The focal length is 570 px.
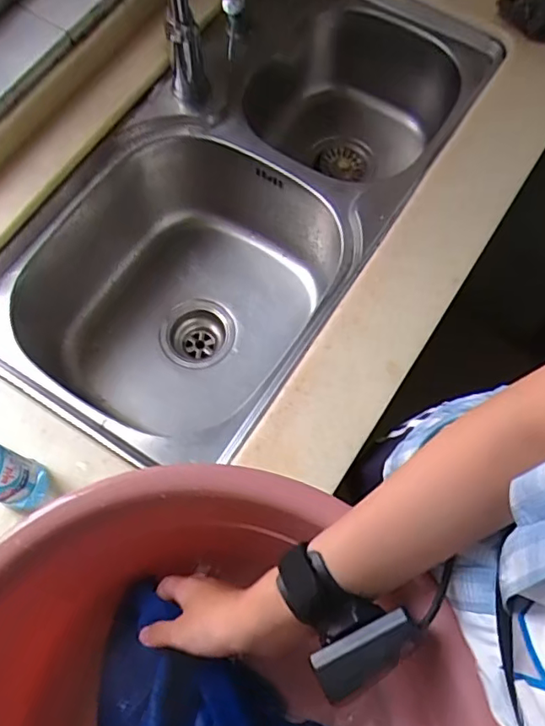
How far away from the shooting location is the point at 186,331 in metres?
0.946

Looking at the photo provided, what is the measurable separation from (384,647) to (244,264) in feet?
2.323

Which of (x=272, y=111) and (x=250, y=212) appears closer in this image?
(x=250, y=212)

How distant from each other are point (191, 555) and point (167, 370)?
1.396 feet

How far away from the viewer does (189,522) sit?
44.1 centimetres

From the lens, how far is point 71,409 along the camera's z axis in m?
0.633

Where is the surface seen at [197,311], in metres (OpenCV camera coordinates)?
(-0.120, -0.082, 0.924)

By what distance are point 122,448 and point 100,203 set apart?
41.6cm

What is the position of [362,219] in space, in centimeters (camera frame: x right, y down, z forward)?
(11.9, -18.9, 77.1)

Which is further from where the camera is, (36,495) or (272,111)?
(272,111)

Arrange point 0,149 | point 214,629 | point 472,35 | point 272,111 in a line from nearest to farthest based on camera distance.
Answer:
point 214,629, point 0,149, point 472,35, point 272,111

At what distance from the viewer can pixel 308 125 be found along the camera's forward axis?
107.9 centimetres

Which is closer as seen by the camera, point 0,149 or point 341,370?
point 341,370

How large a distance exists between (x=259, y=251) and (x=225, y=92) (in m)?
0.233

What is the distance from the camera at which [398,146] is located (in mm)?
1045

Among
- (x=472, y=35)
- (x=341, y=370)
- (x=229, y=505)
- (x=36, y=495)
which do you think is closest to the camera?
(x=229, y=505)

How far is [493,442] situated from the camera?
0.314 m

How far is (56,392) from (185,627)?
0.353m

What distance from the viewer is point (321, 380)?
619mm

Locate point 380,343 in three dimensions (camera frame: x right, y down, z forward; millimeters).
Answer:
(121, -22, 641)

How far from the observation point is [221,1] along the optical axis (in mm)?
853

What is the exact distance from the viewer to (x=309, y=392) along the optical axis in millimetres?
611

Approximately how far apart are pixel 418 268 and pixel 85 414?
0.423m
